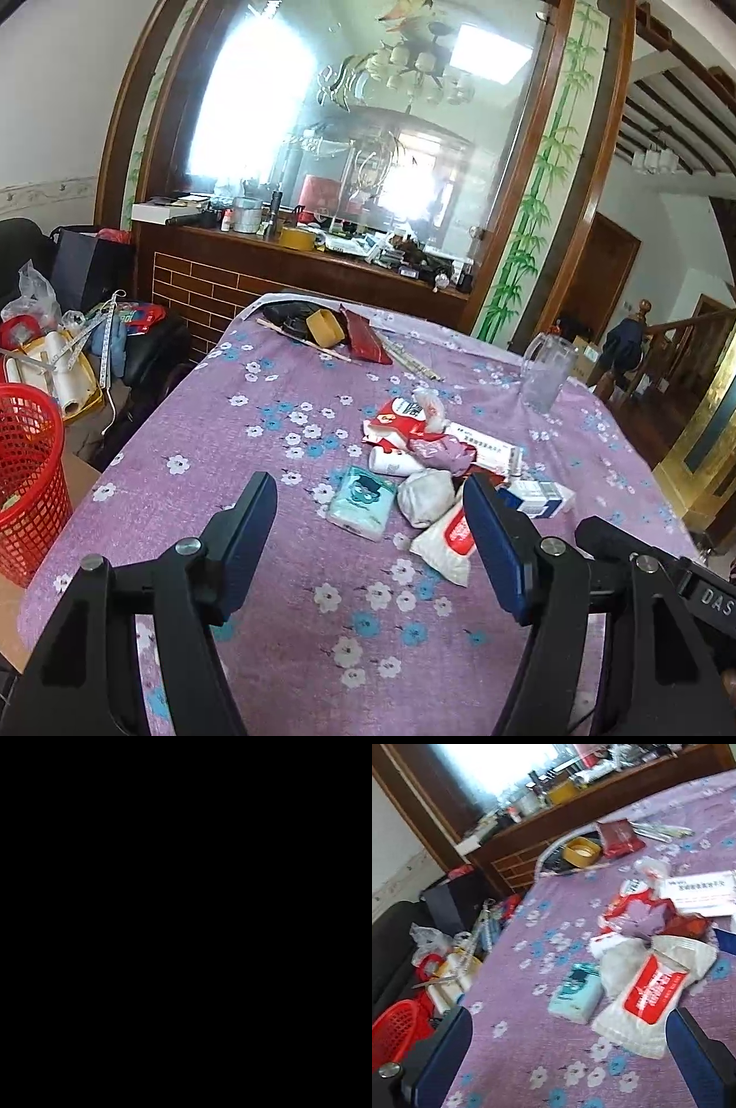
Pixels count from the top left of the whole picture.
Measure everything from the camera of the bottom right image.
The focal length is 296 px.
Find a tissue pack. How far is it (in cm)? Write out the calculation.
Pixel: (577, 991)
Edge pixels: (564, 1018), (595, 964)
Apparent size = √((595 − 564)² + (1018 − 964)²) = 62 px
Physical size ≈ 7.2 cm
Depth = focal length × physical size ÷ apparent size = 296 × 7.2 ÷ 62 = 34.4 cm
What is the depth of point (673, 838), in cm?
51.8
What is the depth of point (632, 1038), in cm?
24.9
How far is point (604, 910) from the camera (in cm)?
45.9
